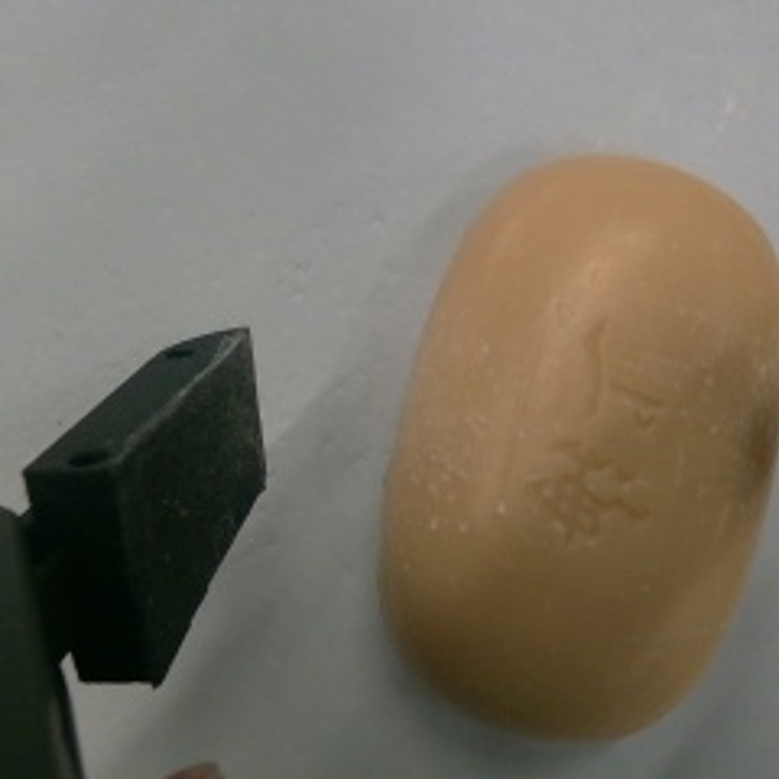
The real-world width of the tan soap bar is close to 55 mm.
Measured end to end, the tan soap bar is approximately 92 mm.
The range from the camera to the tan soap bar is 101 mm.
